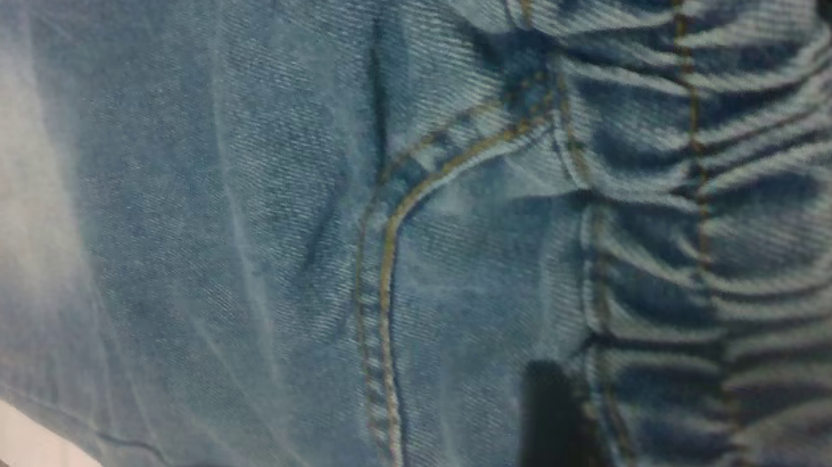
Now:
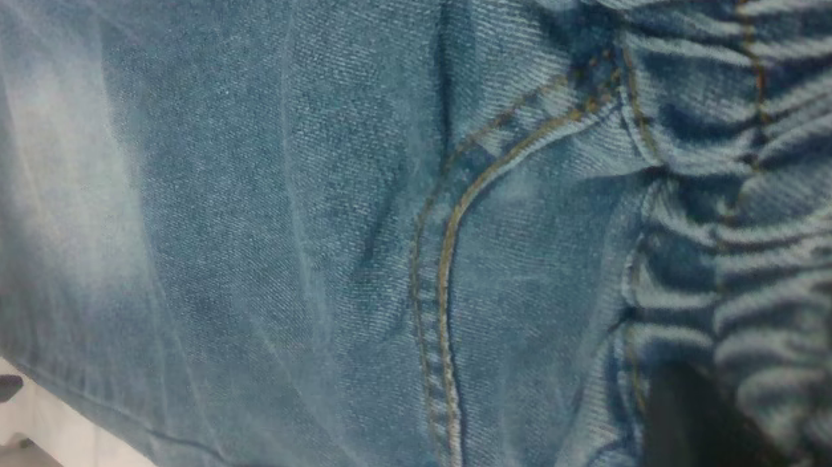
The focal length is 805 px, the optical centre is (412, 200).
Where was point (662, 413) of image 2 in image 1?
on the gripper
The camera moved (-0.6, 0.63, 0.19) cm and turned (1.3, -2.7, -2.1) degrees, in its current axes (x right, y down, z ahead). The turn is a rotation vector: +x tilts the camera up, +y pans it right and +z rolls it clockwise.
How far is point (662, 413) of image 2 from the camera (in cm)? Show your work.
Same point in image 1: it moves with the camera, so can't triangulate
Depth by eye ≈ 11.0 cm
